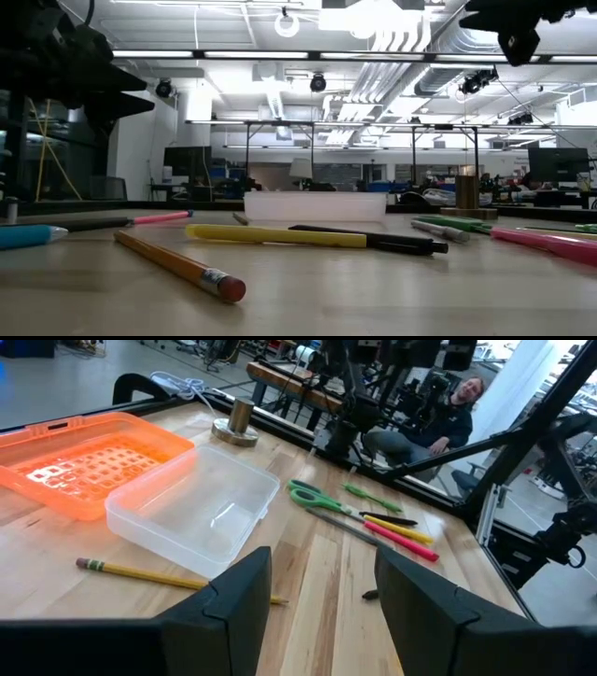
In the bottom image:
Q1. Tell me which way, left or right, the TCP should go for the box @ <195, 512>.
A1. Left.

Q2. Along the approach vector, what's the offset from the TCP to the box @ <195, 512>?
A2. 0.250 m.

